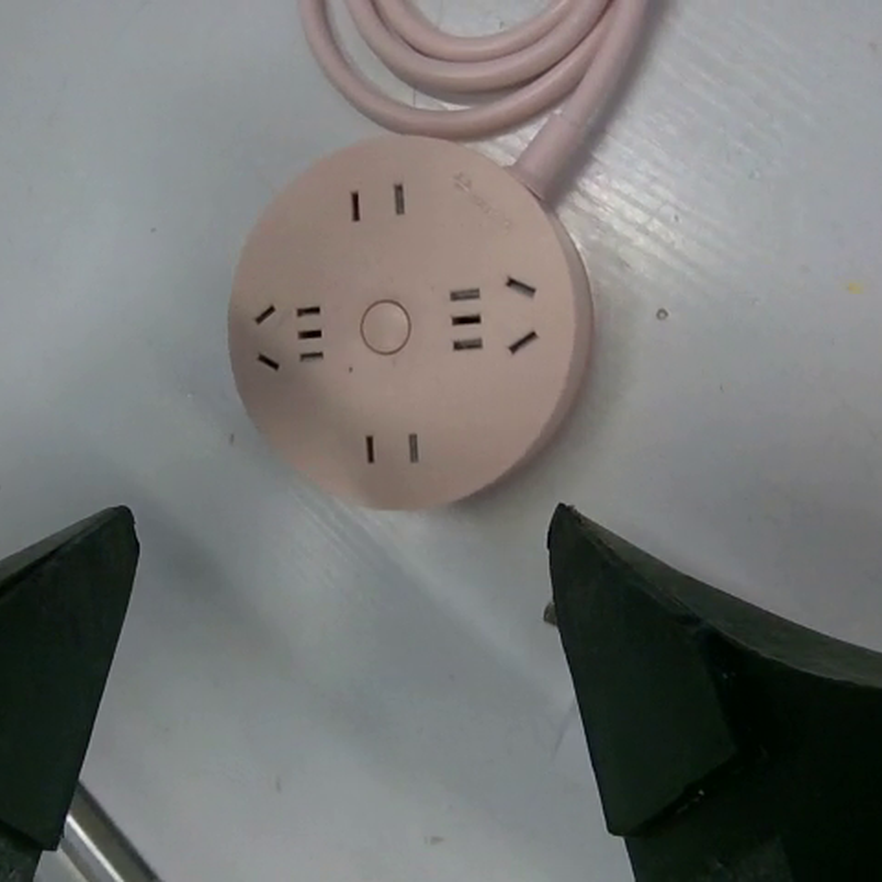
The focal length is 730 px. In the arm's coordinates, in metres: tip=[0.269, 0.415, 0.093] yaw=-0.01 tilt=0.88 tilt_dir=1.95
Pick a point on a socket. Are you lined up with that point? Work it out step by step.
Socket: pixel (412, 313)
Going straight down, the gripper lands at: (424, 492)
Gap right in the image: about -0.003 m
Gap up in the image: about 0.048 m
Image right, in the arm's axes = (cos(yaw), sin(yaw)) = (cos(-0.01), sin(-0.01)) = (1.000, -0.010)
Image up, in the arm's axes = (-sin(yaw), cos(yaw)) = (0.010, 1.000)
Move = gap right * image right + gap up * image up = -0.003 * (1.000, -0.010) + 0.048 * (0.010, 1.000) = (-0.003, 0.048) m
New position = tip + move = (0.269, 0.415) + (-0.003, 0.048) = (0.266, 0.463) m
Distance to move = sqrt((-0.003)^2 + 0.048^2) = 0.048 m
Lined up (within 0.02 m)? 0.048 >= 0.02, so no
